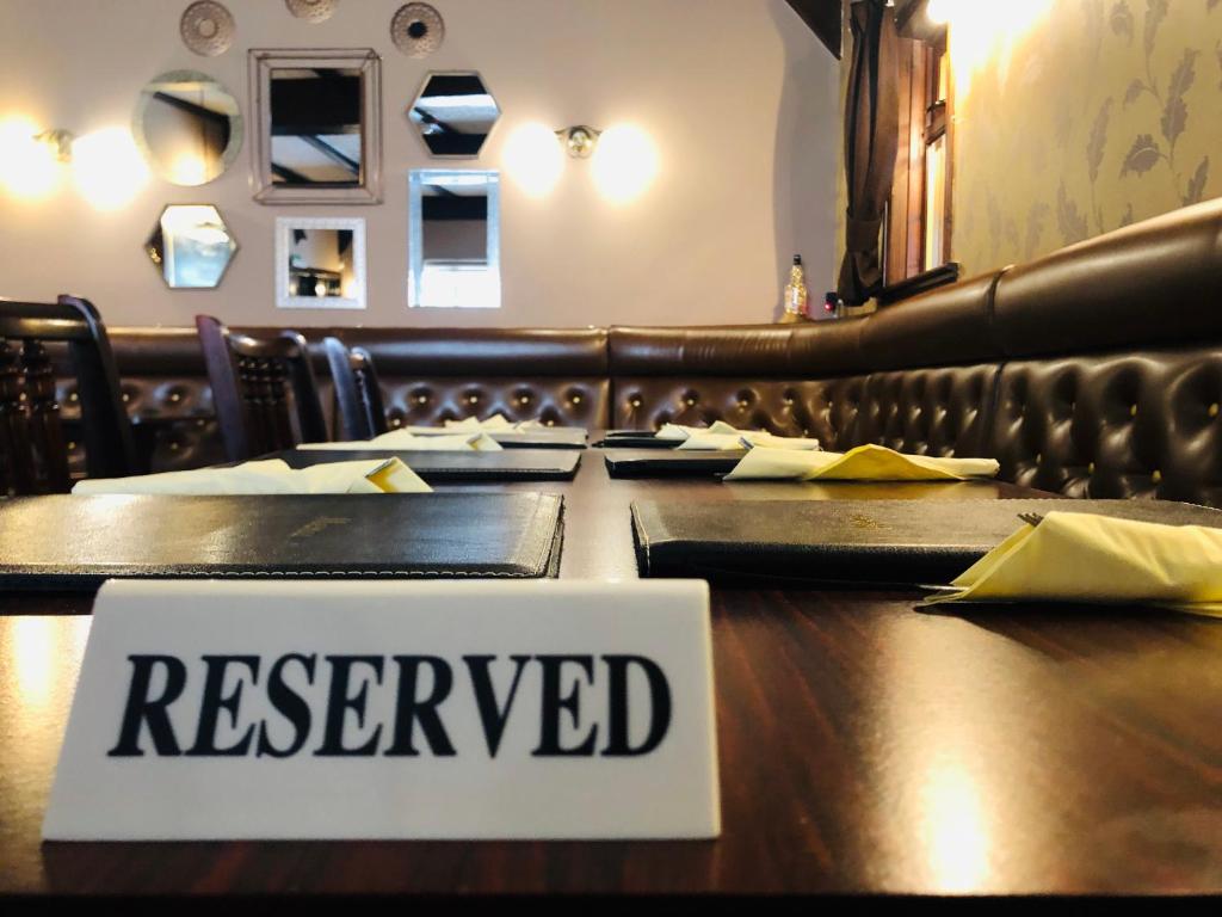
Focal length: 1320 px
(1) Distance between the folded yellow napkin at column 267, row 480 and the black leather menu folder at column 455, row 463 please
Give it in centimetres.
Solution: around 17.3 cm
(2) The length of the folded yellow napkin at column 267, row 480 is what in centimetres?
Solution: around 22.3 cm
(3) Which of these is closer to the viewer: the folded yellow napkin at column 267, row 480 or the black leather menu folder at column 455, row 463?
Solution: the folded yellow napkin
